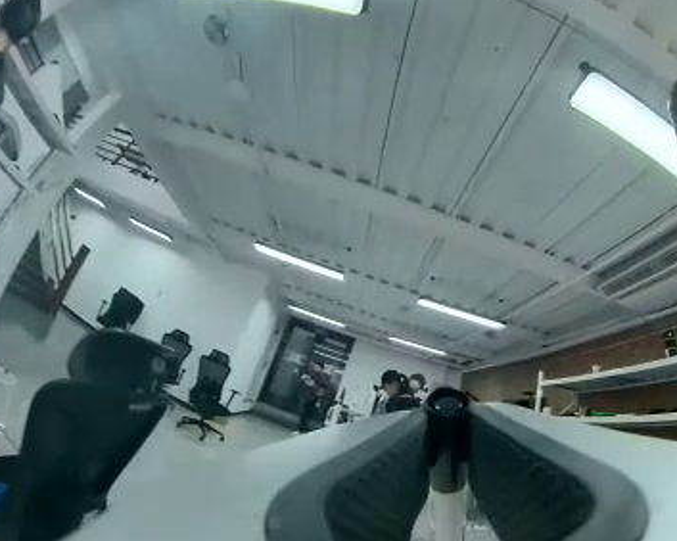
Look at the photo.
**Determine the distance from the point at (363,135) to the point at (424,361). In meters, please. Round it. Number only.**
4.86

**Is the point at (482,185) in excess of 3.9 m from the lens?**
no

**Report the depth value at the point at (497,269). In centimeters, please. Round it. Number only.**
288

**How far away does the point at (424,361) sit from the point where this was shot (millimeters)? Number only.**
5650

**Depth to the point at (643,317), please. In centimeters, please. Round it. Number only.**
191

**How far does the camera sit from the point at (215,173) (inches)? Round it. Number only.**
137

